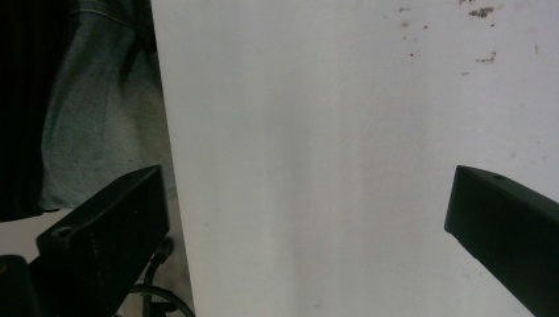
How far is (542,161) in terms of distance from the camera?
0.679 feet

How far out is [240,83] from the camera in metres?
0.211

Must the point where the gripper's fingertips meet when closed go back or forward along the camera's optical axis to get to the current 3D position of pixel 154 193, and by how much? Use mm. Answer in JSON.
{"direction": "back", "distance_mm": 27}

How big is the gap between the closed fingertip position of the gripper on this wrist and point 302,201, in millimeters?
107

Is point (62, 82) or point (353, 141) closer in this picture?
point (353, 141)

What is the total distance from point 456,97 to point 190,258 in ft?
0.766

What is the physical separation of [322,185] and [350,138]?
41 millimetres

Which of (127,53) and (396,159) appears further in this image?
(127,53)

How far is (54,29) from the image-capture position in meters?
0.284

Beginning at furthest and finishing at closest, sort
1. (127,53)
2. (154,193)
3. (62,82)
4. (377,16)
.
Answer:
(127,53)
(62,82)
(377,16)
(154,193)

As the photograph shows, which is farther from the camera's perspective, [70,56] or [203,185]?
[70,56]

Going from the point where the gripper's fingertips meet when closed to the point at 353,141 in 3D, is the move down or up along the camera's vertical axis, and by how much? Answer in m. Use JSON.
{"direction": "up", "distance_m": 0.021}

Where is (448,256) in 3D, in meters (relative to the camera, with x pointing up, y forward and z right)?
(-0.074, 0.216, 0.130)

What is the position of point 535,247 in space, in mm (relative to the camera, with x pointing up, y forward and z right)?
(-21, 67, 60)

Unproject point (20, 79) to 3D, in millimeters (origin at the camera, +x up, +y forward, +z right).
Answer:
(74, 266, -241)

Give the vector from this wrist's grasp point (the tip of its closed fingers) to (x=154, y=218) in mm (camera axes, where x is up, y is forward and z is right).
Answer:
(-9, -27, -46)

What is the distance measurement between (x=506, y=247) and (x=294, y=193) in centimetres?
14.9

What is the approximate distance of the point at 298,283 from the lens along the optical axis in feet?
0.729

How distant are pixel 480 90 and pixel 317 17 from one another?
0.129 m

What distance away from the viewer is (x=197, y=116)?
21.4 centimetres

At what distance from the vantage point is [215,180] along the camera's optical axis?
0.217 metres

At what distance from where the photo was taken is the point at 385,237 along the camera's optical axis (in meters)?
0.216

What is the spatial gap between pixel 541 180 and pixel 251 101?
221 mm

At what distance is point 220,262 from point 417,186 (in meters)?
0.160

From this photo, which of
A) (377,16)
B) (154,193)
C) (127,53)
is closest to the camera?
(154,193)

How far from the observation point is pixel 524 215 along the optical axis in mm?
69

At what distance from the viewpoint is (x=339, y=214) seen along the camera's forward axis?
216 millimetres
